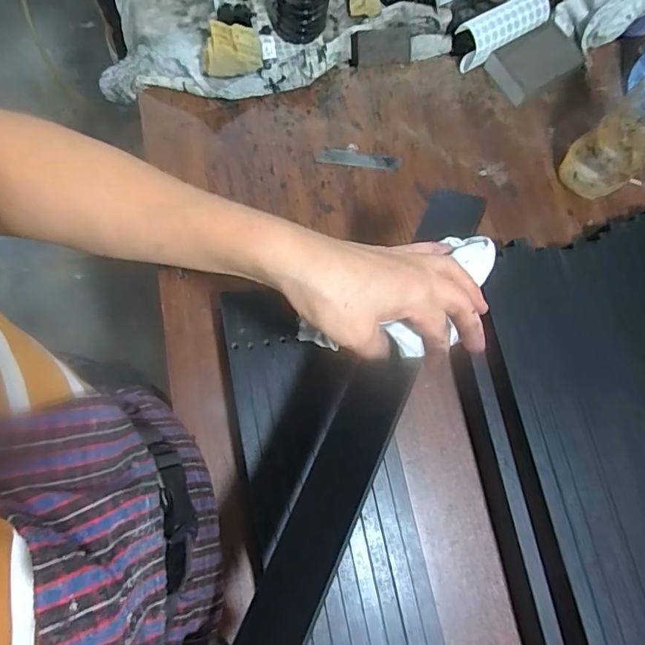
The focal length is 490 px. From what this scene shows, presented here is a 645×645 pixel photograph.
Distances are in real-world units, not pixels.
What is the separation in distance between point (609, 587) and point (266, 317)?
0.384 metres

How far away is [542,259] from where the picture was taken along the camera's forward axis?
1.715 feet

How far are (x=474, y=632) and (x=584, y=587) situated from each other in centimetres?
10.5

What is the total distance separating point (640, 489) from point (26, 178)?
0.556 m

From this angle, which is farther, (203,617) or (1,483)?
(203,617)

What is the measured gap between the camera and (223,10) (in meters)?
0.627

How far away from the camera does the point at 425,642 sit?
1.354 ft

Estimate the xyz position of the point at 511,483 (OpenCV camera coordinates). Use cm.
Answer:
(17.6, 15.2, 47.6)

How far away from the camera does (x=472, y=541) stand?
481 millimetres

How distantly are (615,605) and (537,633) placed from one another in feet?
0.232

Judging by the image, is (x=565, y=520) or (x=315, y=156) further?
(x=315, y=156)

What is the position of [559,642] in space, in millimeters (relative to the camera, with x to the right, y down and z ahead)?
(197, 270, 425)

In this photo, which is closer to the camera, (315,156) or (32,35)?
(315,156)

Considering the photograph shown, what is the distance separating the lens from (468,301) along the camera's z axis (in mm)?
350

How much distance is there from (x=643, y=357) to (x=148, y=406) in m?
0.469

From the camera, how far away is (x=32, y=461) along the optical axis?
7.20 inches

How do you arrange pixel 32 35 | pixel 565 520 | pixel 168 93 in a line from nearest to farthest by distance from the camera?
pixel 565 520, pixel 168 93, pixel 32 35

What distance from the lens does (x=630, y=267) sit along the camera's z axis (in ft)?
1.729

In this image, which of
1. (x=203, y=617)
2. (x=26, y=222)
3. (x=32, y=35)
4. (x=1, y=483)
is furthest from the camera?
(x=32, y=35)

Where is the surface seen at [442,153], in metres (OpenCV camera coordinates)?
(0.139, -0.199, 0.600)

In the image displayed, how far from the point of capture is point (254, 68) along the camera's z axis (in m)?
0.573

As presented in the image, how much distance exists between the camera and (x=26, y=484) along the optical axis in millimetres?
179

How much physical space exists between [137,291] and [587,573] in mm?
1300
